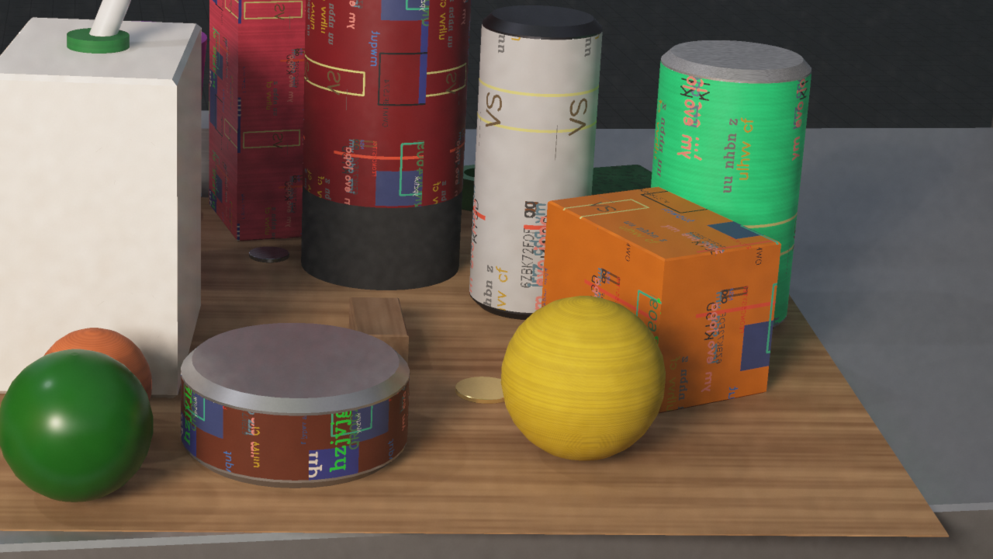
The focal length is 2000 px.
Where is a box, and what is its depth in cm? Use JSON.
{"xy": [672, 284], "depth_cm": 78.7}
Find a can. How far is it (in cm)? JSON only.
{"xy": [294, 404], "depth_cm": 70.9}
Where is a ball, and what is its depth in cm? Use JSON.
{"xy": [75, 425], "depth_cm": 67.3}
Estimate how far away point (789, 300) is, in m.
0.943
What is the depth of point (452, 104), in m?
0.918
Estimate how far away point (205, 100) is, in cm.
401.1
